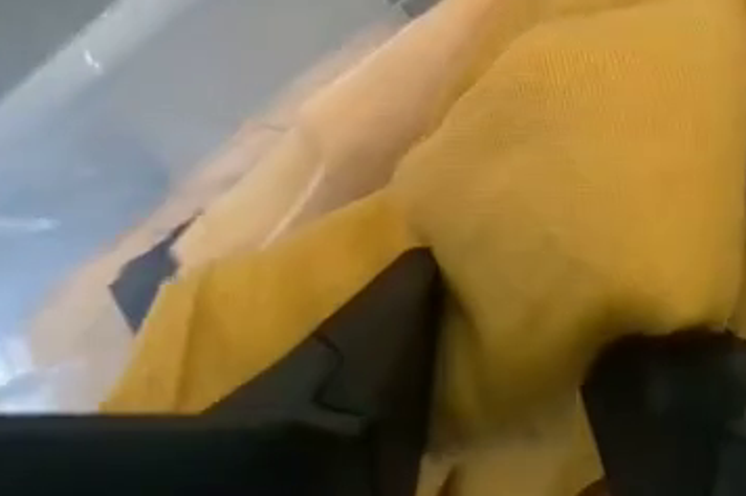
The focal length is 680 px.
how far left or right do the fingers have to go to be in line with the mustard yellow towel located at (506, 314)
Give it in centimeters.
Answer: left by 0.3 centimeters
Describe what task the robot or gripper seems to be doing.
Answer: It seems to be handling a piece of cloth, though the exact goal isn't clear.
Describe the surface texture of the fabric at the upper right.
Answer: The fabric has a fine, ribbed or woven-looking texture.
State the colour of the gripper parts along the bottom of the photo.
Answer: The gripper parts are black.
